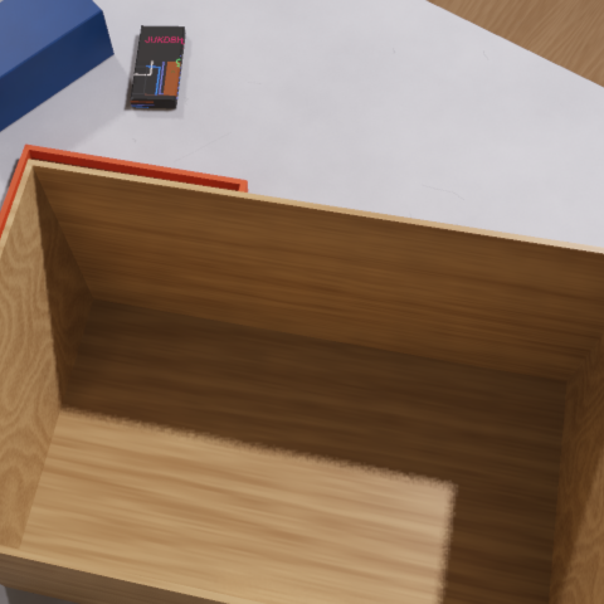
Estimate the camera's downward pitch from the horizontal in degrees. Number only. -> 66
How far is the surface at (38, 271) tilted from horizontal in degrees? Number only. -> 90
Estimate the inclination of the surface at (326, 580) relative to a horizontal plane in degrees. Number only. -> 0
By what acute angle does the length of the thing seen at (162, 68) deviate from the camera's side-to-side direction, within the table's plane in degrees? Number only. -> 87
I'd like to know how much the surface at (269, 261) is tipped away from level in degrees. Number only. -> 90
